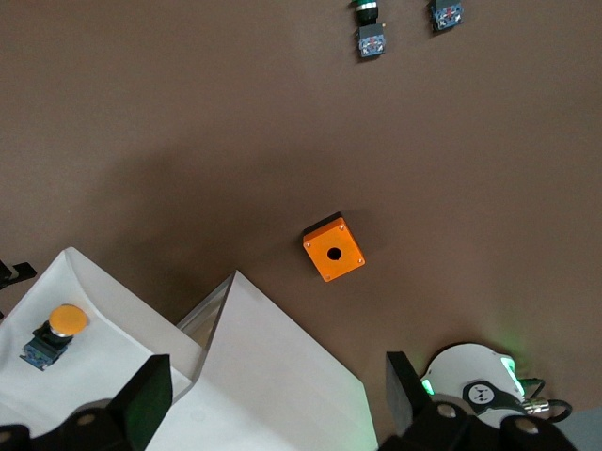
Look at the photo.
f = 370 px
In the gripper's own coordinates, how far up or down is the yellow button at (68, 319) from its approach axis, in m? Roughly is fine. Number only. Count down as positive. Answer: 0.07
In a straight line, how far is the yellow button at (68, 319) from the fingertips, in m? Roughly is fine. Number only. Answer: 0.36
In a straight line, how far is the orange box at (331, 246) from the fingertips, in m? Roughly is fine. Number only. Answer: 0.41
